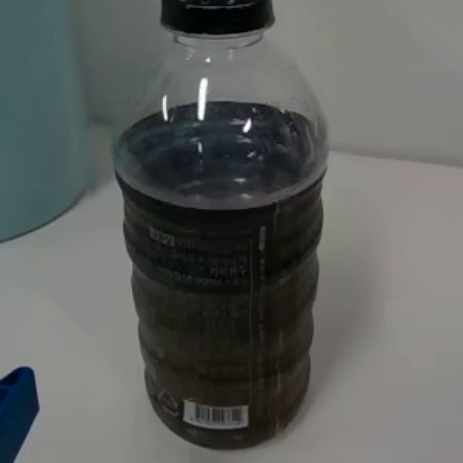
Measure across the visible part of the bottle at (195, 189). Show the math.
Real size ≈ 6.0 cm
Edges: (120, 189), (322, 189)
Apparent size = 322 − 120 = 202 px
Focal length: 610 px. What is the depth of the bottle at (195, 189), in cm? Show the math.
Distance = focal length × real size ÷ apparent size = 610 × 6.0 ÷ 202 = 18.1 cm
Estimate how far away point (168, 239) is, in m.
0.18
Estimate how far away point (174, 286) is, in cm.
18.5
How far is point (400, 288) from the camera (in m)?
0.31
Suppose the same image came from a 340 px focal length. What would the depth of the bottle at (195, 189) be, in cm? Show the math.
Distance = focal length × real size ÷ apparent size = 340 × 6.0 ÷ 202 = 10.1 cm
